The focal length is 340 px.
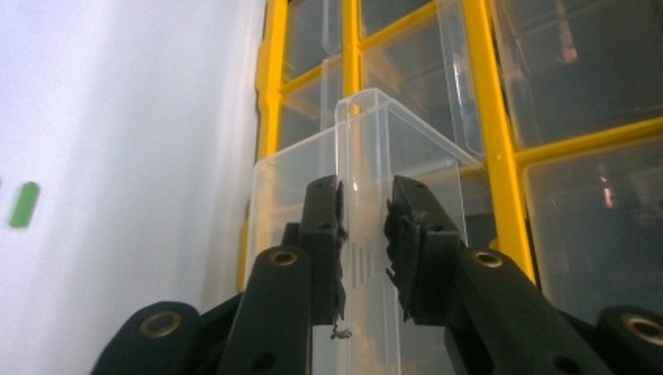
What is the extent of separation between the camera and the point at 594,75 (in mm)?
161

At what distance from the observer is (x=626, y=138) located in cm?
14.6

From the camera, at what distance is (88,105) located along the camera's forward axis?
0.22 meters

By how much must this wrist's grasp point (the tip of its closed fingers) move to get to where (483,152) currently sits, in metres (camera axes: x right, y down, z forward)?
(0.072, -0.025, 0.066)

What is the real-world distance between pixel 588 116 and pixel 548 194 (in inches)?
1.60

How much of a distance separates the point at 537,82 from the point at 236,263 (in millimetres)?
246

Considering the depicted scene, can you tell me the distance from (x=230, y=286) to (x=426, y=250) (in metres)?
0.23

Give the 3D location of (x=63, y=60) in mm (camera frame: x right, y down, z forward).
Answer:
(-174, -82, 219)

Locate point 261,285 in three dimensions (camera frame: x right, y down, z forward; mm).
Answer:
(-13, 18, 64)

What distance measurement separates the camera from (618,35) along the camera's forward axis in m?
0.16

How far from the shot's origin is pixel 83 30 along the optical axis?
0.23 meters

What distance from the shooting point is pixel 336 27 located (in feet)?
0.94

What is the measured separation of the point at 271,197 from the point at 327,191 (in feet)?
0.25

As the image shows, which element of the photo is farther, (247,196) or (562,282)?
(247,196)

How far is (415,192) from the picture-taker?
9.1 centimetres

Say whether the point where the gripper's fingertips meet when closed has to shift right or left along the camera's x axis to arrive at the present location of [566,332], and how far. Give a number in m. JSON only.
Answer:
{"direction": "right", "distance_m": 0.027}

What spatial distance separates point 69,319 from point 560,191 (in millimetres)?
271

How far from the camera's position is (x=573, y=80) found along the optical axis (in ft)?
0.55

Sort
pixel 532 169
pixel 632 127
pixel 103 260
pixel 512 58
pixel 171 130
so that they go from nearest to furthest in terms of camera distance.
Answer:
pixel 632 127 < pixel 532 169 < pixel 512 58 < pixel 103 260 < pixel 171 130

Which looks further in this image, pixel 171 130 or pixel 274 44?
pixel 274 44

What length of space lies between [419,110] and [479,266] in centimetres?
16.9

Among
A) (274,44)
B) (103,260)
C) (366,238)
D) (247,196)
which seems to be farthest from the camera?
(274,44)

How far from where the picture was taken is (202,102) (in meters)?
0.29

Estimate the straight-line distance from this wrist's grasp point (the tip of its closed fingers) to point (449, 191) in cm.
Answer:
7.3

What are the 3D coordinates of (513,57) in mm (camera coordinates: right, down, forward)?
(102, -73, 189)

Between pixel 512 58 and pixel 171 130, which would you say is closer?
pixel 512 58

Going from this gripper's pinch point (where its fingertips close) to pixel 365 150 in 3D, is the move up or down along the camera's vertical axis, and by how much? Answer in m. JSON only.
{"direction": "up", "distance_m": 0.018}
